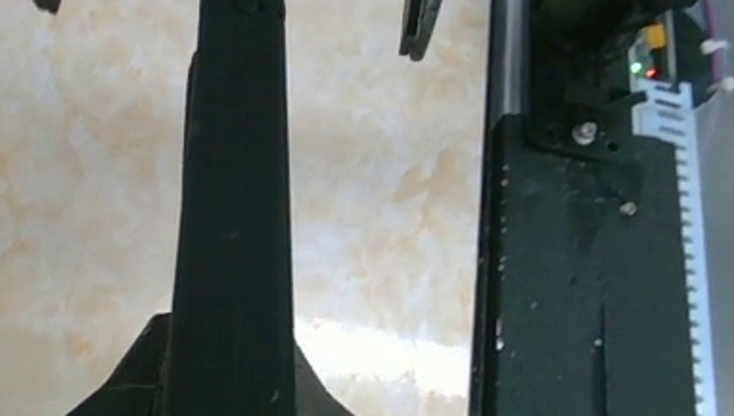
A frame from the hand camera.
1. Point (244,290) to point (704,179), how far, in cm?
53
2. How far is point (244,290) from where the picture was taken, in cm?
9
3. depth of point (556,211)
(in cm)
52
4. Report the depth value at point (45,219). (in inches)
17
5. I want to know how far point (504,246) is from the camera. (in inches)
20
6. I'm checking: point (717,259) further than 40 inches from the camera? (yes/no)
No.
